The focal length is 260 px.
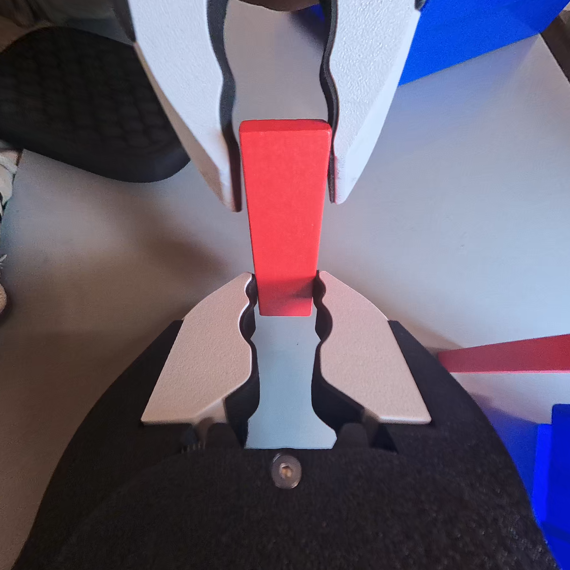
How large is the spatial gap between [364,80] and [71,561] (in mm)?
125

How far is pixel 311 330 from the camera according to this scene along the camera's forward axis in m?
0.180

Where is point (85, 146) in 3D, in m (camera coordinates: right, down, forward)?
(-0.148, -0.103, 0.195)

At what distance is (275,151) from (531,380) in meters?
0.232

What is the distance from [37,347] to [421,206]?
30.3 centimetres

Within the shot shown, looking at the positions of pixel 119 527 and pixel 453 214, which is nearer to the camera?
pixel 119 527

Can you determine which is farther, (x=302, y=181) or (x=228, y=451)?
(x=302, y=181)

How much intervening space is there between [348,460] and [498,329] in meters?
0.206

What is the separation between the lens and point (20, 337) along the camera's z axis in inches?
6.39

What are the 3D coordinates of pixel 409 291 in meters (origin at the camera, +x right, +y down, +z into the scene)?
(0.097, 0.005, 0.197)

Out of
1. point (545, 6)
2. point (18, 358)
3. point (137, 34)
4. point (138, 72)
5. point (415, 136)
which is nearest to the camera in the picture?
point (137, 34)

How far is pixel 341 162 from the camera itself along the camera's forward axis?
0.091 meters

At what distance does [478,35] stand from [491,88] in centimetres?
5.3

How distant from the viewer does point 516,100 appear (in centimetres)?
28.7

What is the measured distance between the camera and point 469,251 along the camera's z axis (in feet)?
0.702

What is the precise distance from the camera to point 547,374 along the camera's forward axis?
183 mm

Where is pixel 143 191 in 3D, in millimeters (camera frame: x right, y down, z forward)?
(-112, -74, 207)

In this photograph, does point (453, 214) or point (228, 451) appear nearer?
point (228, 451)

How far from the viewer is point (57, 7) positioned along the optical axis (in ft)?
0.781

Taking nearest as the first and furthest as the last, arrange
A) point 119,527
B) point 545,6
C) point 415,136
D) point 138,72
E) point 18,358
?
point 119,527
point 18,358
point 138,72
point 415,136
point 545,6

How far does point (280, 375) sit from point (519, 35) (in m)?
0.479

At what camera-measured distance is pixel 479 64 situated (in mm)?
304

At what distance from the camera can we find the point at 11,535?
13.0cm
